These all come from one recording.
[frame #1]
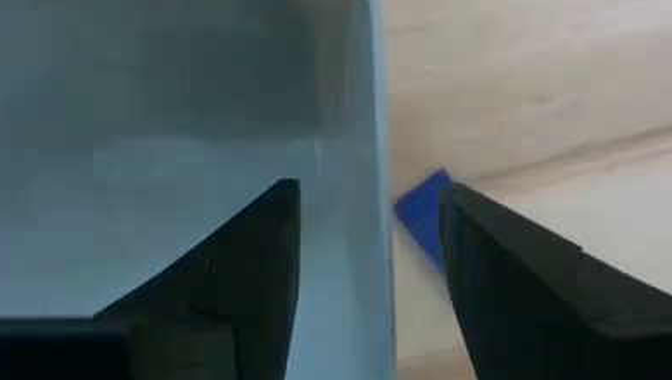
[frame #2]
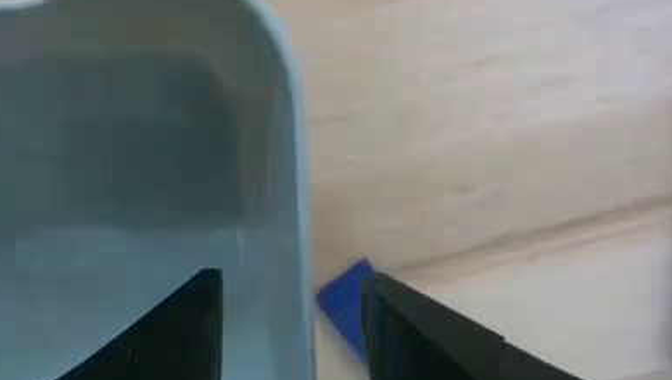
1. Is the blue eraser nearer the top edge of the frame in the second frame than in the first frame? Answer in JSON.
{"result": "no"}
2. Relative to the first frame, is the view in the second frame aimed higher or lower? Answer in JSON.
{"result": "higher"}
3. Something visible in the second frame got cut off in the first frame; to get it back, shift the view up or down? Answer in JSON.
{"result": "up"}
